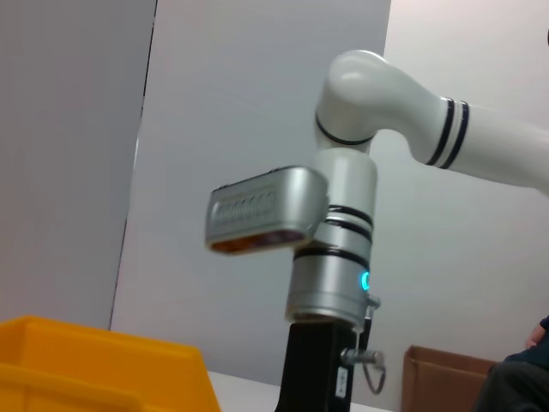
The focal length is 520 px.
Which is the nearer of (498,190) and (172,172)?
(172,172)

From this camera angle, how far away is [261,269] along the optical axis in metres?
0.903

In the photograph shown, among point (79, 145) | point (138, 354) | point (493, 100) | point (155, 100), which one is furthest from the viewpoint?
point (493, 100)

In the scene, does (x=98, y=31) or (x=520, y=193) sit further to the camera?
(x=520, y=193)

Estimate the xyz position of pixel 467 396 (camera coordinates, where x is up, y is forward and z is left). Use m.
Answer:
(-0.834, 2.344, -0.881)

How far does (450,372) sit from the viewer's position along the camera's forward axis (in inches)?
92.48

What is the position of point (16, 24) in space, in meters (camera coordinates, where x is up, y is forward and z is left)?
(0.203, 0.581, 0.277)

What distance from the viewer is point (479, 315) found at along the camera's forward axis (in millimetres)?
2697

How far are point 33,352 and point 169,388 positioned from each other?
0.464ft

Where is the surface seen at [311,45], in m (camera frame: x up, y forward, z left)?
(0.281, 0.907, -0.075)

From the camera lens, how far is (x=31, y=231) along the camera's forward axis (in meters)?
0.649

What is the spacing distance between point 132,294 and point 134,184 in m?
0.187

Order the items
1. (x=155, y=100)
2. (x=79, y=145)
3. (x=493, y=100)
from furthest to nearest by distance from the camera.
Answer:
(x=493, y=100)
(x=155, y=100)
(x=79, y=145)

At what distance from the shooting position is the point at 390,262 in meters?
2.689

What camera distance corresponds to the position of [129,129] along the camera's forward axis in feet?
2.824

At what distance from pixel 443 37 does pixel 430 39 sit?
2.57 inches

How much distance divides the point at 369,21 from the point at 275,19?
0.533 ft

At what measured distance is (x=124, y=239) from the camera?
0.888 metres

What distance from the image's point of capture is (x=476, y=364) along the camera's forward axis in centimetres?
261.7

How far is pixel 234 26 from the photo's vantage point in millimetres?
899

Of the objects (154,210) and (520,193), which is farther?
(520,193)

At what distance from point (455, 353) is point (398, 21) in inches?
65.53

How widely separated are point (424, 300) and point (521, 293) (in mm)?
492
